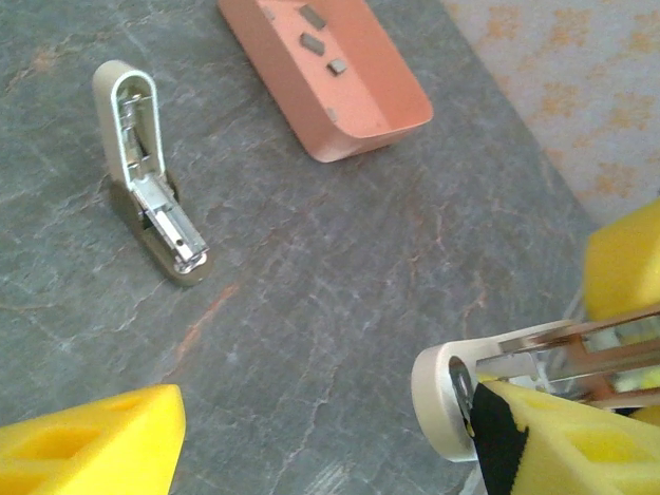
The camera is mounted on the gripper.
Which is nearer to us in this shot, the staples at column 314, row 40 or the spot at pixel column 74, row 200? Between the staples at column 314, row 40 and the spot at pixel column 74, row 200, the one more in the foreground is the spot at pixel column 74, row 200.
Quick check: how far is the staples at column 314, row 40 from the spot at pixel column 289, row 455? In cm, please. Going straight from the staples at column 314, row 40 to the spot at pixel column 289, row 455 covers 33.9 cm.
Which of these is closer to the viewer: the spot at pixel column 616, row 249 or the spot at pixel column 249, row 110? Between the spot at pixel column 249, row 110 and the spot at pixel column 616, row 249, the nearer to the camera turns out to be the spot at pixel column 616, row 249.
